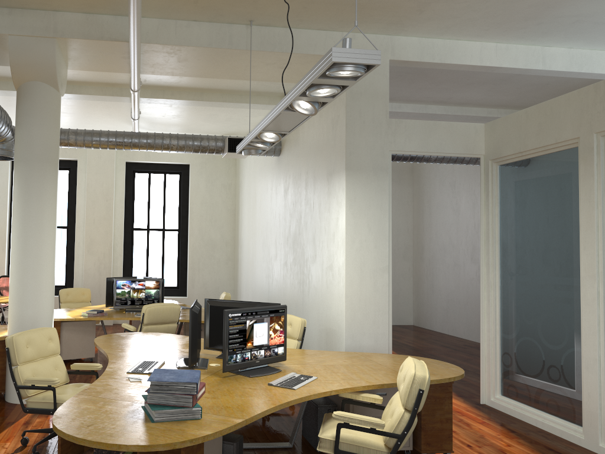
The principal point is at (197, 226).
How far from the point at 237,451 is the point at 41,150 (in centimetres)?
404

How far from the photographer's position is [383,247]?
6.23 m

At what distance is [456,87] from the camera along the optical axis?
325 inches

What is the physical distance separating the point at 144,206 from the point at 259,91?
12.3 metres

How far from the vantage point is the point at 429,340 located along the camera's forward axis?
11.1 m

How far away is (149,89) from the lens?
342 inches

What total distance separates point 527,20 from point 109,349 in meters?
5.87

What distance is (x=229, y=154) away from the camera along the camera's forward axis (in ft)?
28.9

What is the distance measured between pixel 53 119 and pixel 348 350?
442 cm

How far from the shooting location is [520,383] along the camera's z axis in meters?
5.86

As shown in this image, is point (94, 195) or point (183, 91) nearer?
point (183, 91)

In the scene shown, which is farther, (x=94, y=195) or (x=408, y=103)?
(x=94, y=195)

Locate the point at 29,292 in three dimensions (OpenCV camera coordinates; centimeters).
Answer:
(-193, 75, 601)

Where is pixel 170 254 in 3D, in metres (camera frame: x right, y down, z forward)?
(-1.09, 1.09, 20.82)

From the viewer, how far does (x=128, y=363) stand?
475cm

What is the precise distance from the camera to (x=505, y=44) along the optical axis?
654 cm

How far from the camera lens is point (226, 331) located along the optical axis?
14.0 feet

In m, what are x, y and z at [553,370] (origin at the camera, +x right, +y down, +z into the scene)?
(3.67, 1.48, 5.40)

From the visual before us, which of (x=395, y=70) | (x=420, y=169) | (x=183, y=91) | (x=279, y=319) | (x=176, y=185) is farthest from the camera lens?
(x=176, y=185)

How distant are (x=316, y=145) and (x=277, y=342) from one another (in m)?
3.47

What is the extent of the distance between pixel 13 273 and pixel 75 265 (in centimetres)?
657

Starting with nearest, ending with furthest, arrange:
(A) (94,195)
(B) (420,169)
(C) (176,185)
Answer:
1. (A) (94,195)
2. (B) (420,169)
3. (C) (176,185)
